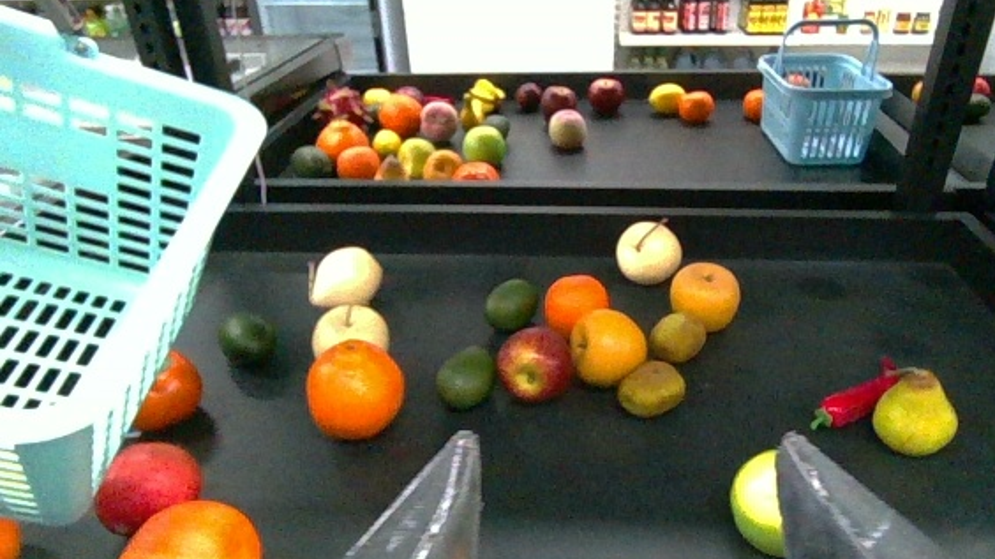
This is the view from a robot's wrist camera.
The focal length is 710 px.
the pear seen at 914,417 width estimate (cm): 7.0
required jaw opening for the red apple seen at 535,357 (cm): 7.8
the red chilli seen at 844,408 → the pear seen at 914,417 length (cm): 7.1
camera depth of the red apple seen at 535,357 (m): 0.728
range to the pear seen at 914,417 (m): 0.658
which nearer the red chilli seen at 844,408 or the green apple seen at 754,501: green apple
